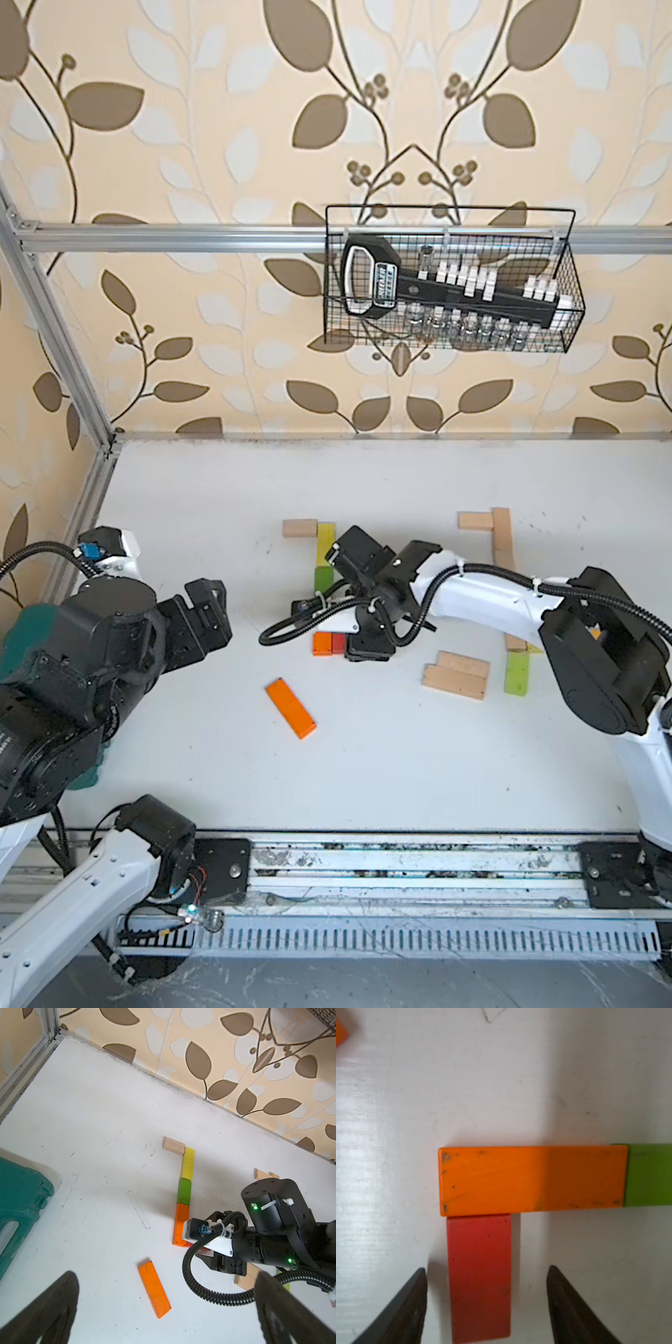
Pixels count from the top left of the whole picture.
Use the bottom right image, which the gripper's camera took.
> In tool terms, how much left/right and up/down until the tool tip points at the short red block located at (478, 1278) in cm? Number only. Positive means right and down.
(-0.2, -0.7)
